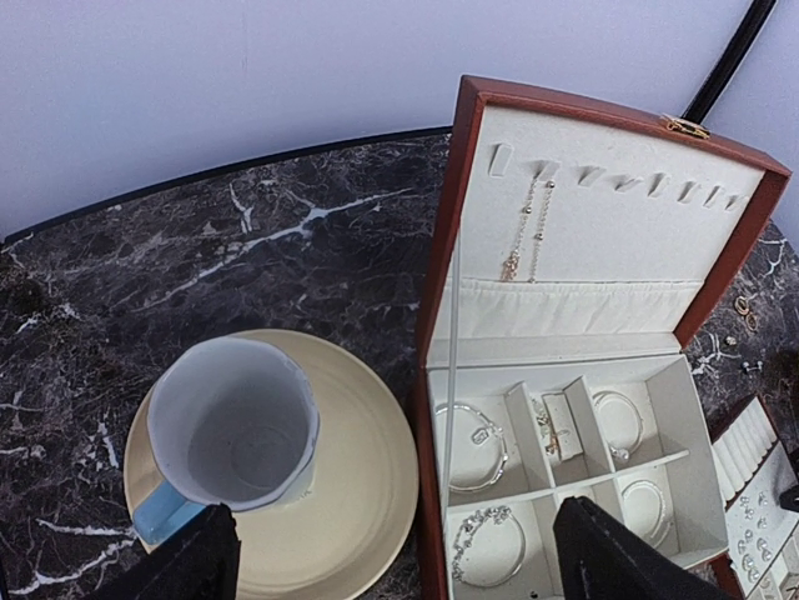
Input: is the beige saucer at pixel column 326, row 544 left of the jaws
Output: yes
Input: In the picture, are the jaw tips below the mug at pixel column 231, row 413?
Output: yes
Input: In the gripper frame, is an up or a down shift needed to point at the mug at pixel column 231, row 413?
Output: down
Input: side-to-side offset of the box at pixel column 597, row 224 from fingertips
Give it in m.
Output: right: 0.116 meters
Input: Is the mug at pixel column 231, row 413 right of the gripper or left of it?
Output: left
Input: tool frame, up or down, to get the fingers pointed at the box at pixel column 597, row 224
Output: up
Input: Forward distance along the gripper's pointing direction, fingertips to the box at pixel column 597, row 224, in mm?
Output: 161 millimeters
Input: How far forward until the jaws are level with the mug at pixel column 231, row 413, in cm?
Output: 13.3 centimeters
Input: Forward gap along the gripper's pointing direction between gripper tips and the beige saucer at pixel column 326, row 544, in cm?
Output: 10.2 centimeters
